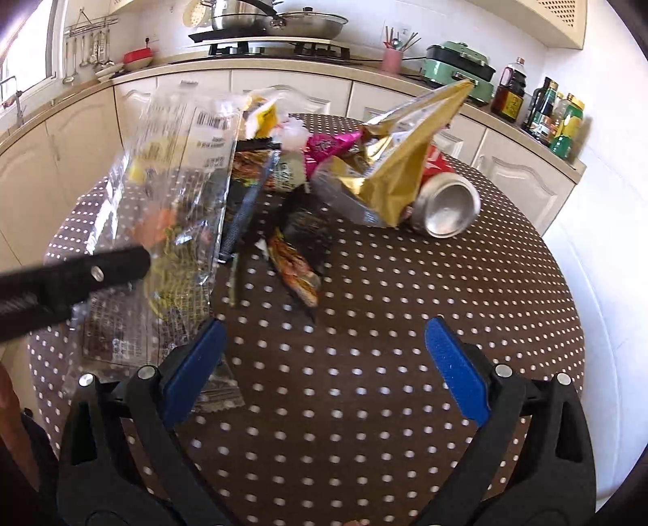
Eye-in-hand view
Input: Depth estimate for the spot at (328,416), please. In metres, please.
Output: 0.095 metres
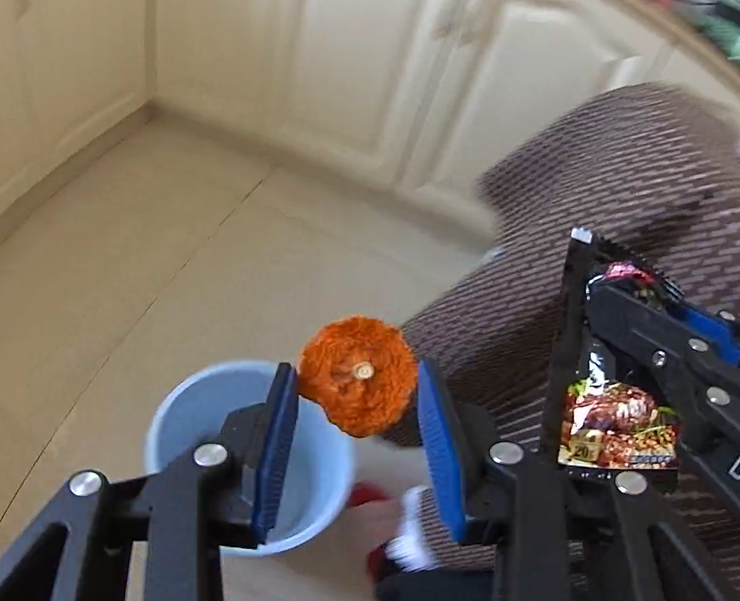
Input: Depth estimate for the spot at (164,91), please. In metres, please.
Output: 1.049 metres
